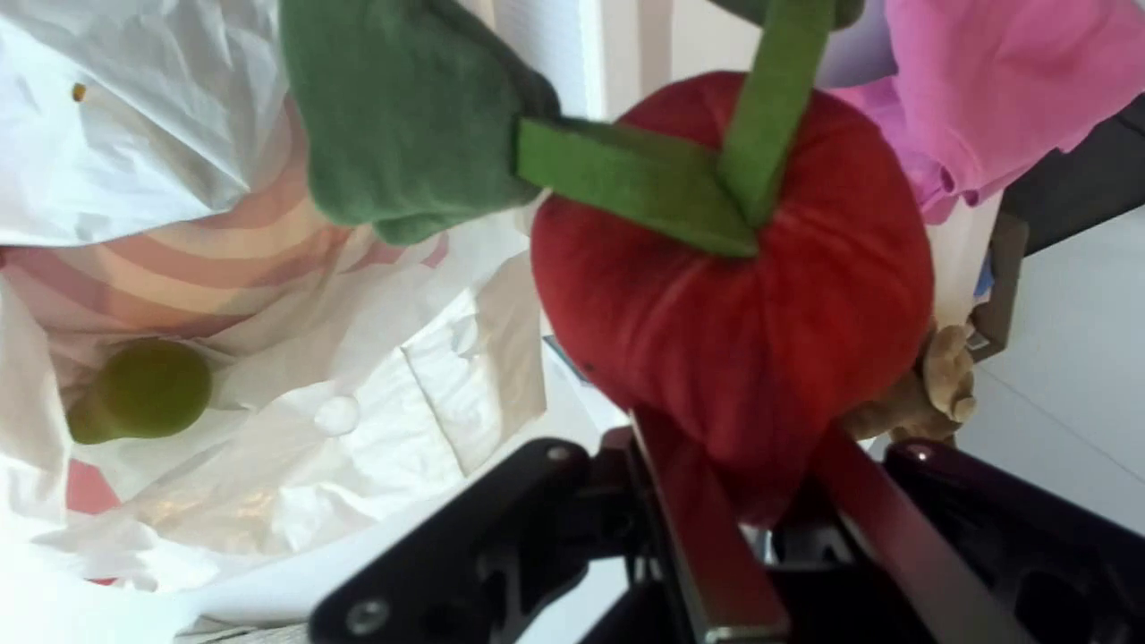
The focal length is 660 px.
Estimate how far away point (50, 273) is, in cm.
42.6
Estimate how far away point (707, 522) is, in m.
0.093
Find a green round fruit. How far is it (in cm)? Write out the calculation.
Pixel: (153, 389)
Endpoints: (134, 340), (143, 438)
Apparent size = sqrt((143 - 134)**2 + (438 - 340)**2) = 98 px
Actual size ~ 6.9 cm
Depth = focal length * actual size / apparent size = 660 * 6.9 / 98 = 46.5 cm
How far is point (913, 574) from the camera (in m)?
0.084
